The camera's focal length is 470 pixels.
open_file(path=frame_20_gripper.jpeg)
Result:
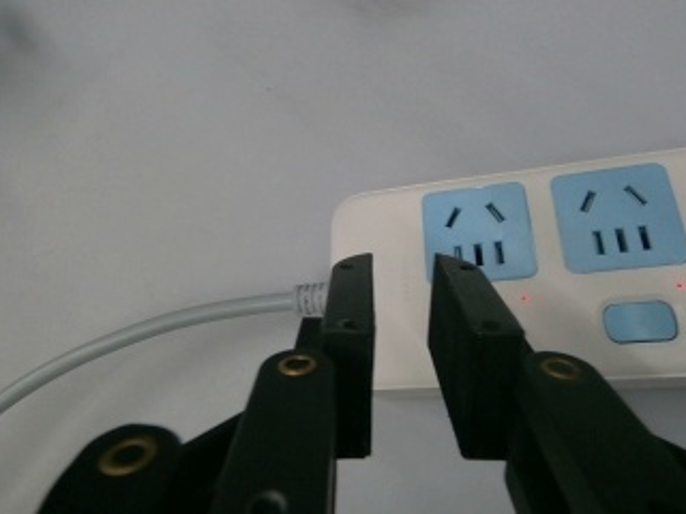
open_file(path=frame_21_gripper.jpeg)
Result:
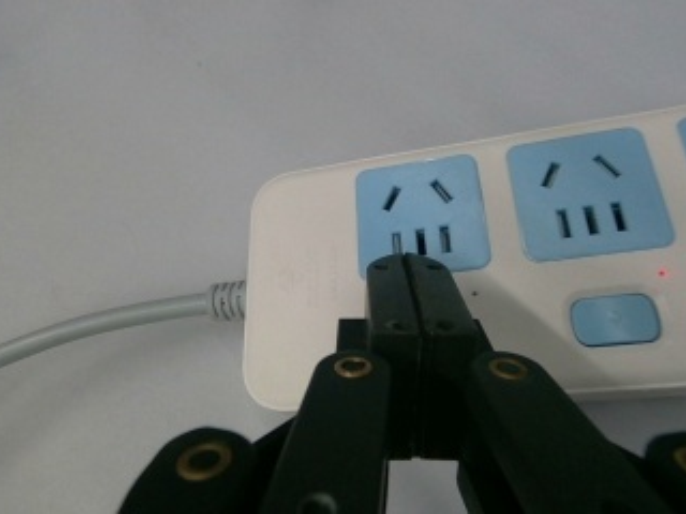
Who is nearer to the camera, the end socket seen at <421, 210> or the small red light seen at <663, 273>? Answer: The small red light, I think.
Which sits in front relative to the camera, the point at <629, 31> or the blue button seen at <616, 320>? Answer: The blue button seen at <616, 320>, it seems.
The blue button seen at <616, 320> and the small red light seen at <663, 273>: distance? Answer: It's about 0.015 meters.
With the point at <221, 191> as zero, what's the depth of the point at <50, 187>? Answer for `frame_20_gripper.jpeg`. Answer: The gap is 0.039 meters.
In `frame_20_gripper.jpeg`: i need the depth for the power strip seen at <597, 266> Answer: It's roughly 0.135 meters from the lens.
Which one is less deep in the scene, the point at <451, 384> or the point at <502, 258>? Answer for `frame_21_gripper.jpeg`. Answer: The point at <451, 384> is closer to the camera.
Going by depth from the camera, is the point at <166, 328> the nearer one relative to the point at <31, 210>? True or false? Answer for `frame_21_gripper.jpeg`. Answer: true
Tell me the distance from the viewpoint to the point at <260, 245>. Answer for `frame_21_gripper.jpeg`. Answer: 0.135 meters, roughly.
